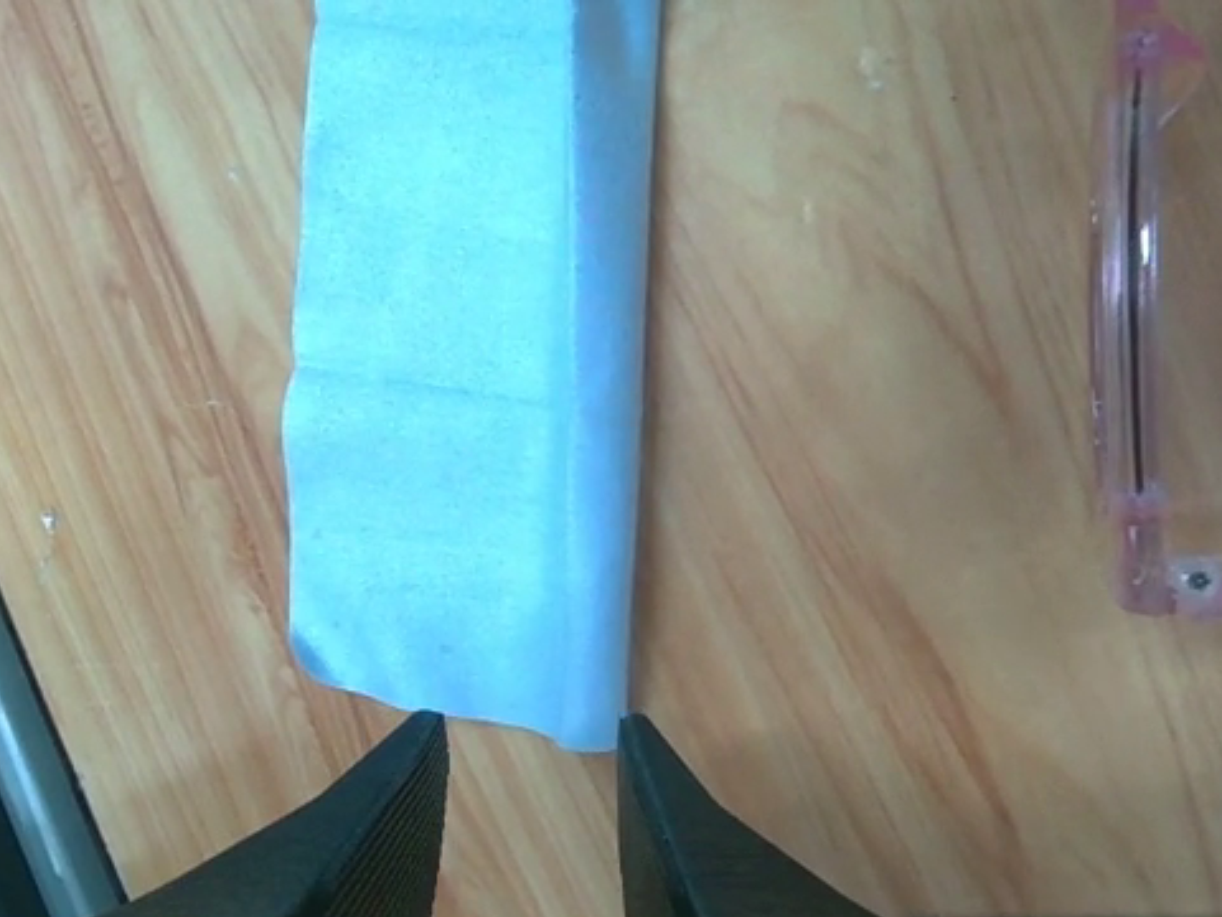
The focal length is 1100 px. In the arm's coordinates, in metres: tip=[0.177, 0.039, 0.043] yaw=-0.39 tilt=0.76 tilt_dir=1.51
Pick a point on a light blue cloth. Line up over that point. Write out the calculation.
Light blue cloth: at (478, 133)
Spot straight below the gripper: (583, 700)
Offset right in the image ≈ -0.019 m
Offset up in the image ≈ 0.089 m
Image right, in the arm's axes = (cos(yaw), sin(yaw)) = (cos(-0.39), sin(-0.39)) = (0.925, -0.380)
Image up, in the arm's axes = (-sin(yaw), cos(yaw)) = (0.380, 0.925)
Move = offset right × image right + offset up × image up = -0.019 × (0.925, -0.380) + 0.089 × (0.380, 0.925) = (0.016, 0.090) m
New position = tip + move = (0.177, 0.039) + (0.016, 0.090) = (0.193, 0.129) m
Distance to move = √(0.016² + 0.090²) = 0.091 m
Lined up before the move (within 0.02 m)? 0.091 ≥ 0.02, so no
